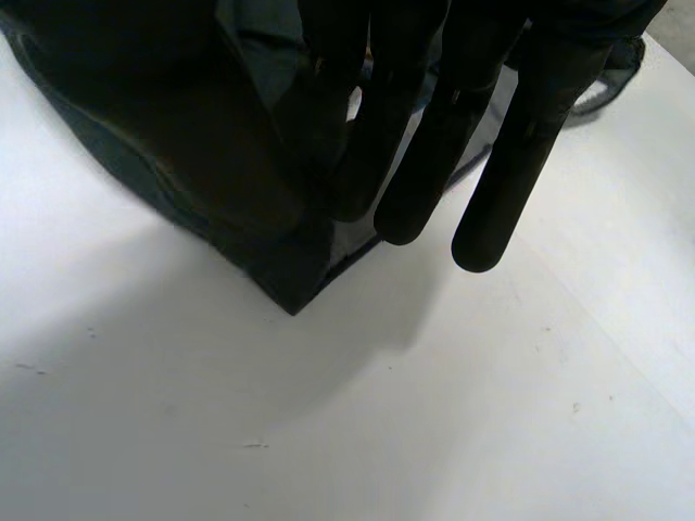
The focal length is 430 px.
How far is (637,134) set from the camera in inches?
13.93

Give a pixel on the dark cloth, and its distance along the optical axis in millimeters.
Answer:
[291, 276], 151 millimeters

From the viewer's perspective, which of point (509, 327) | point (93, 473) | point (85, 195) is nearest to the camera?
point (93, 473)

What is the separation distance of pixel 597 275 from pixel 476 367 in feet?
0.37

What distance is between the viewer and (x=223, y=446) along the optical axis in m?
0.12

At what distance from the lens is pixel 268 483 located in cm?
12.2

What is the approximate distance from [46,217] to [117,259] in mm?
25

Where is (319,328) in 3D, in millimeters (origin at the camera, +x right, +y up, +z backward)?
(-8, -25, -150)

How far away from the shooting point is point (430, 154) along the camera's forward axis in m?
0.13

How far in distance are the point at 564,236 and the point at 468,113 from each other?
0.14 metres

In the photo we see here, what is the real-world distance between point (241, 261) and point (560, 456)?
0.14 meters

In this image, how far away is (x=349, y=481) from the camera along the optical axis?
131 millimetres

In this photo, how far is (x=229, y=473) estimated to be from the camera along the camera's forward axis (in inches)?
4.69

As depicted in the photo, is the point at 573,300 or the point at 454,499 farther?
the point at 573,300

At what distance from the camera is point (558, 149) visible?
0.28 metres

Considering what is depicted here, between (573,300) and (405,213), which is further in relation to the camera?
(573,300)

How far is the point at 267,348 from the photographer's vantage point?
139 mm

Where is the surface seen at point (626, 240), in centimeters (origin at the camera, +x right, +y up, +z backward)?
(17.4, 1.0, -26.2)
